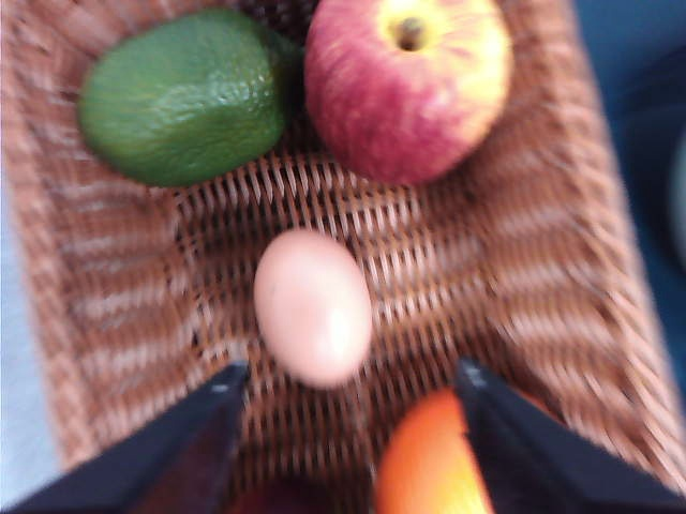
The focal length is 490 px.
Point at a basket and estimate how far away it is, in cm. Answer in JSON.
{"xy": [504, 262], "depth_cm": 20.4}
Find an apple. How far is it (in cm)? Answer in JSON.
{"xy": [408, 75], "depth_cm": 14.5}
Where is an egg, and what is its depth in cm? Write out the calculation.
Location: (313, 304)
Edge pixels: (312, 231), (312, 386)
Size in pixels = 386 − 231 = 155 px
Real size ≈ 5.8 cm
Distance from the camera = focal length × real size ÷ size in pixels = 490 × 5.8 ÷ 155 = 18.3 cm
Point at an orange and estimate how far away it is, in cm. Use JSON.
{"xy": [430, 475], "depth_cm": 15.6}
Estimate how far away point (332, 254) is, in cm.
18.1
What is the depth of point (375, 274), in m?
0.213
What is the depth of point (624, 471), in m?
0.076
